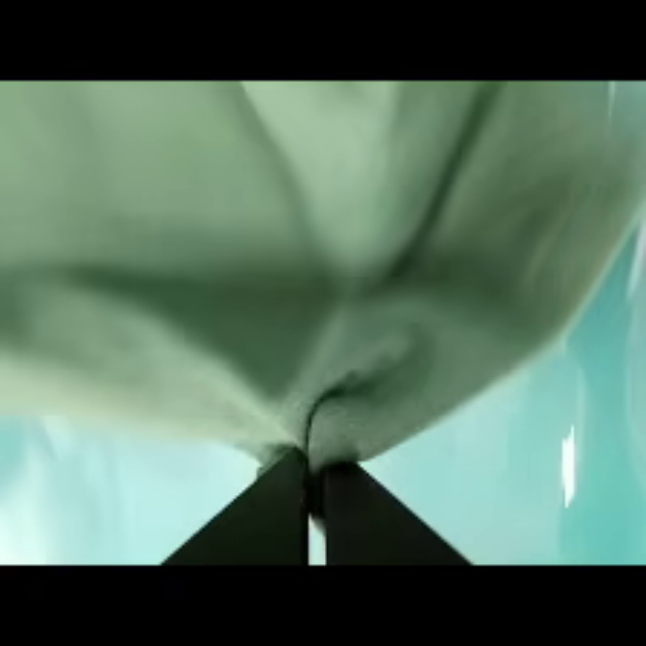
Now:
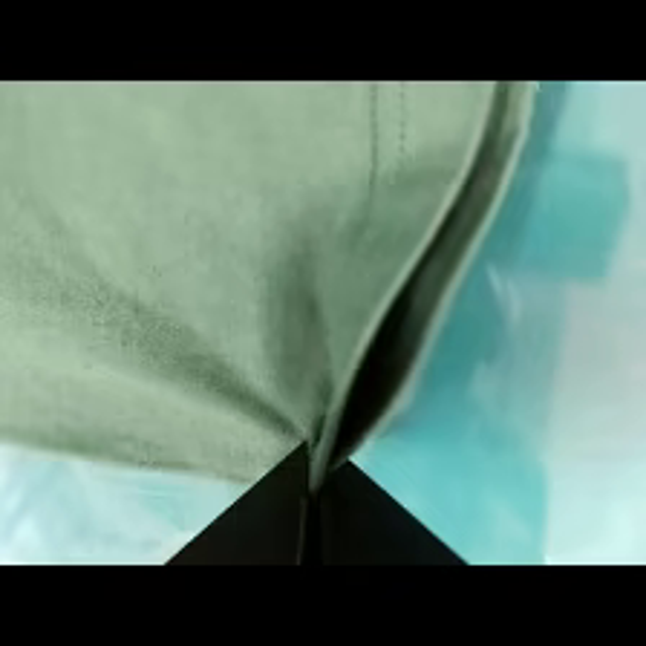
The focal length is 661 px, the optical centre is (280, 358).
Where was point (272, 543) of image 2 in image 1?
on the gripper
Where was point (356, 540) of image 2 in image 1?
on the gripper
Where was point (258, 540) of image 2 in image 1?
on the gripper
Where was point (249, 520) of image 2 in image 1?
on the gripper
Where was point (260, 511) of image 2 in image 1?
on the gripper
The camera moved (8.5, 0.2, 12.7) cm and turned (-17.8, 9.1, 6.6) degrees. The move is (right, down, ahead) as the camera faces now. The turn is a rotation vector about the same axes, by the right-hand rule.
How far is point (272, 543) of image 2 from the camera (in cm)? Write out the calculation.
Same point in image 1: it moves with the camera, so can't triangulate
Estimated depth ≈ 11.3 cm
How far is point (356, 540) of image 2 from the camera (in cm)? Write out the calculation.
Same point in image 1: it moves with the camera, so can't triangulate
Estimated depth ≈ 11.3 cm
